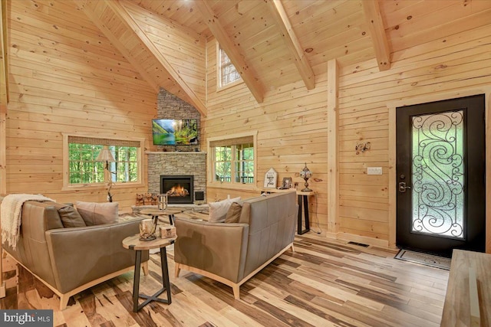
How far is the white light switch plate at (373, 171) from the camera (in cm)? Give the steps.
Edge pixels: (366, 171), (382, 171)
Actual span: about 24.7 cm
Span in the image = 382 - 366 = 16 px
Focal length: about 240 px
Depth = focal length * actual span / span in the image = 240 * 24.7 / 16 = 370.5 cm
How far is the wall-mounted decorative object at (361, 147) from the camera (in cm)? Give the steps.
Edge pixels: (354, 148), (370, 148)
Actual span: about 25.0 cm
Span in the image = 370 - 354 = 16 px
Depth = focal length * actual span / span in the image = 240 * 25.0 / 16 = 375.0 cm
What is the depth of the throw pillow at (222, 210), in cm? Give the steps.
Edge pixels: (208, 206), (240, 198)
Actual span: about 35.2 cm
Span in the image = sqrt((240 - 208)^2 + (206 - 198)^2) = 33 px
Depth = focal length * actual span / span in the image = 240 * 35.2 / 33 = 256.0 cm
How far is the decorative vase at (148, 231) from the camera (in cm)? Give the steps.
Edge pixels: (147, 218), (147, 240)
Actual span: about 19.4 cm
Span in the image = 240 - 218 = 22 px
Depth = focal length * actual span / span in the image = 240 * 19.4 / 22 = 211.6 cm
